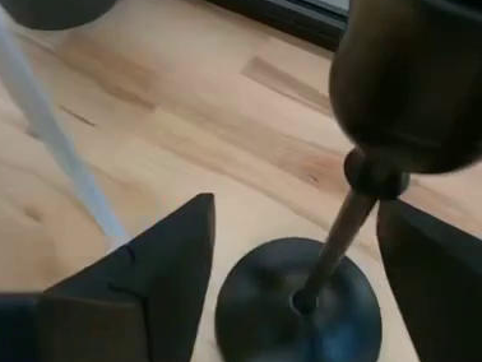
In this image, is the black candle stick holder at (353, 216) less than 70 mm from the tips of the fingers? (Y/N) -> Y
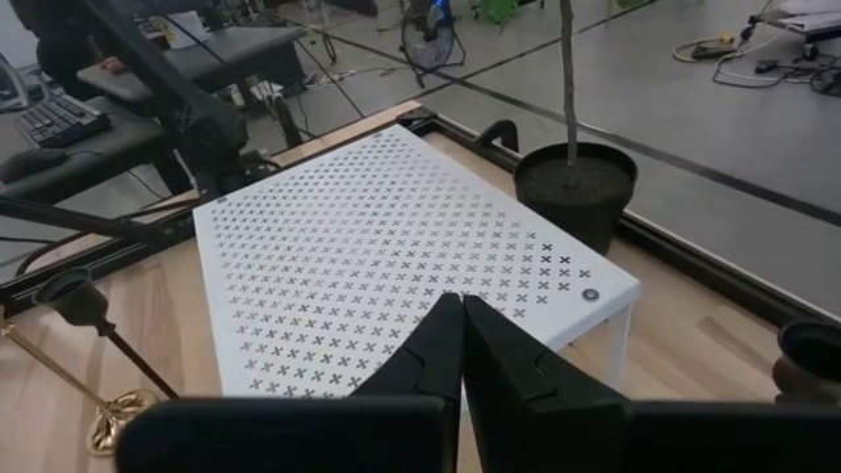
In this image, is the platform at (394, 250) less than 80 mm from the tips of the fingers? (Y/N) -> N
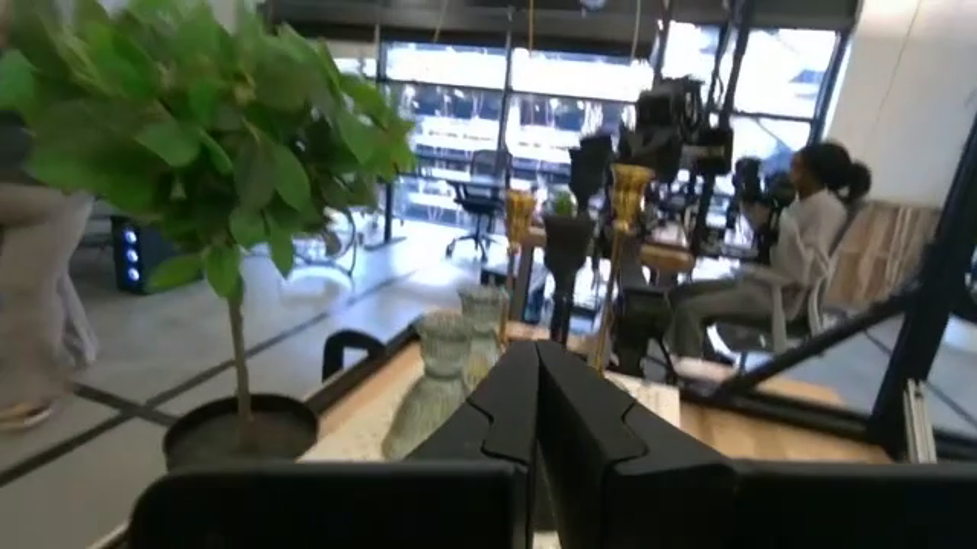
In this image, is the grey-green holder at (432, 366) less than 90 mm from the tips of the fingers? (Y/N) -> N
